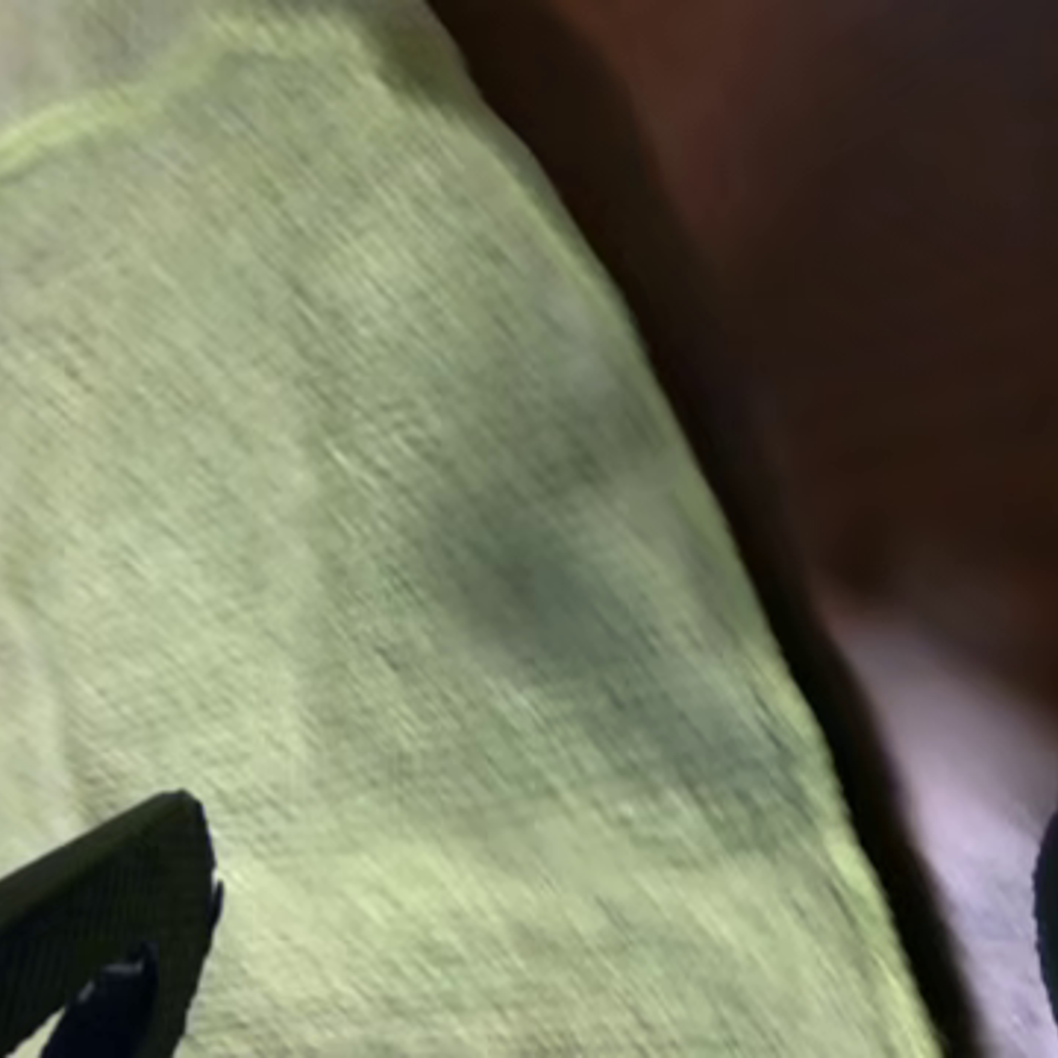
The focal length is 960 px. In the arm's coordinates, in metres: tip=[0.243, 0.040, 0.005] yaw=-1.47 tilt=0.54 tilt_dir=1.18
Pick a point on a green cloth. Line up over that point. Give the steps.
Green cloth: at (201, 501)
Spot straight below the gripper: (698, 794)
Error right in the image ≈ -0.084 m
Error up in the image ≈ 0.029 m
Image right, in the arm's axes = (cos(yaw), sin(yaw)) = (cos(-1.47), sin(-1.47)) = (0.101, -0.995)
Image up, in the arm's axes = (-sin(yaw), cos(yaw)) = (0.995, 0.101)
Move = error right * image right + error up * image up = -0.084 * (0.101, -0.995) + 0.029 * (0.995, 0.101) = (0.020, 0.087) m
Goal = tip + move = (0.243, 0.040) + (0.020, 0.087) = (0.263, 0.127) m
Distance to move = sqrt(0.020^2 + 0.087^2) = 0.089 m
Lined up already (within 0.02 m)? 0.089 >= 0.02, so no
